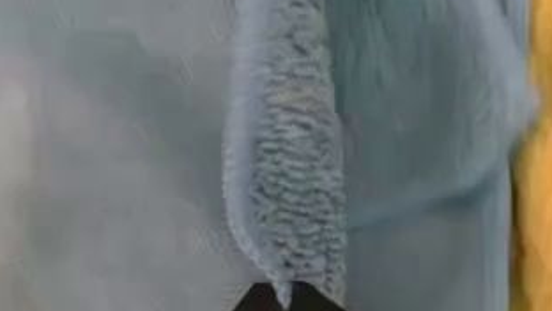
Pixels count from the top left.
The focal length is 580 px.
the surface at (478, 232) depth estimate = 12 cm.
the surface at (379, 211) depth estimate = 12 cm.
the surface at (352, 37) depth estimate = 13 cm.
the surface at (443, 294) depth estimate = 12 cm.
